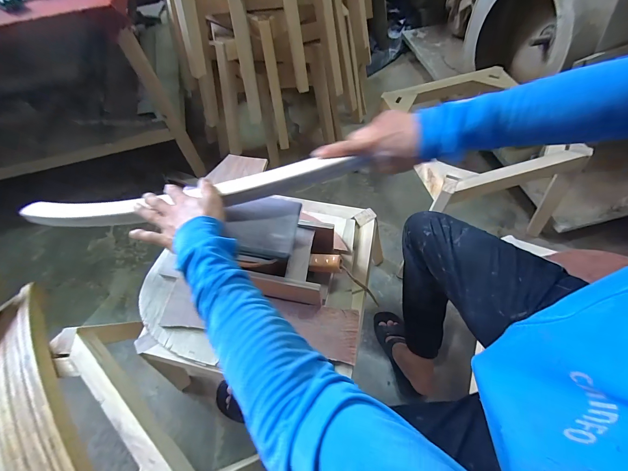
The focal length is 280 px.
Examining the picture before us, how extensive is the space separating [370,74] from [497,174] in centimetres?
121.7

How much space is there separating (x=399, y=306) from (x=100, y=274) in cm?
116.3

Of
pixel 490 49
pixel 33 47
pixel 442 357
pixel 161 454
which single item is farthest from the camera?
pixel 490 49

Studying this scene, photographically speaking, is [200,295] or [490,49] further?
[490,49]

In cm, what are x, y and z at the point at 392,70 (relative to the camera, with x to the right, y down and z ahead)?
(47.1, -99.7, 169.5)

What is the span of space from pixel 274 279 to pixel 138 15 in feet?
5.53

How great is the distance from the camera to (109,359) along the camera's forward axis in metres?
0.61

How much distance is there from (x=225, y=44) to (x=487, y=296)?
38.59 inches

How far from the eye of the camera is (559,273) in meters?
0.49

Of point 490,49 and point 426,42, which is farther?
point 426,42

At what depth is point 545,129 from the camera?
1.129 feet

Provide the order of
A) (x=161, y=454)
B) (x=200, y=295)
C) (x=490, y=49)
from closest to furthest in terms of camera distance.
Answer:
1. (x=200, y=295)
2. (x=161, y=454)
3. (x=490, y=49)

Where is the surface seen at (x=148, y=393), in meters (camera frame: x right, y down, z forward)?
(-0.534, 0.511, 0.908)

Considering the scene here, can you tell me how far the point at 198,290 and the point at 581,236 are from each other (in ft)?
4.51

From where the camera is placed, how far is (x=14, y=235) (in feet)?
3.90

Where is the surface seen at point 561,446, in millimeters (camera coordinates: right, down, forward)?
(155, 133, 177)

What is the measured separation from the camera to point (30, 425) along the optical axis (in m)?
0.48

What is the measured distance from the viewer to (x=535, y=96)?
334 millimetres

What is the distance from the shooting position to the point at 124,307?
3.459 ft

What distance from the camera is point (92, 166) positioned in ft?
4.29

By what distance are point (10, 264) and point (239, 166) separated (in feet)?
3.79

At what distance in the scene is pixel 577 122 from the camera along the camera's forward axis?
0.33m

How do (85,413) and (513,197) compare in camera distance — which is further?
(513,197)
